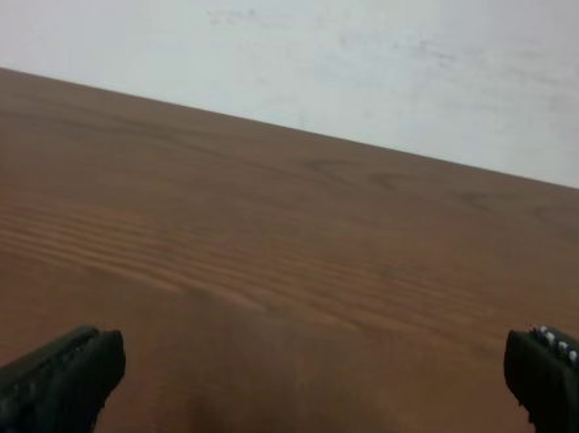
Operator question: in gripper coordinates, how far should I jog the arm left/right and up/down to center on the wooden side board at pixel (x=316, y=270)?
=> left by 1 millimeter; down by 153 millimeters
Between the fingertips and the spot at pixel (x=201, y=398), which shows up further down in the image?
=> the spot at pixel (x=201, y=398)
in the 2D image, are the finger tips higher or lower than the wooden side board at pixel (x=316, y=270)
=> lower
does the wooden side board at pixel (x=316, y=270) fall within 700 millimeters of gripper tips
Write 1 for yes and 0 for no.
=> 1
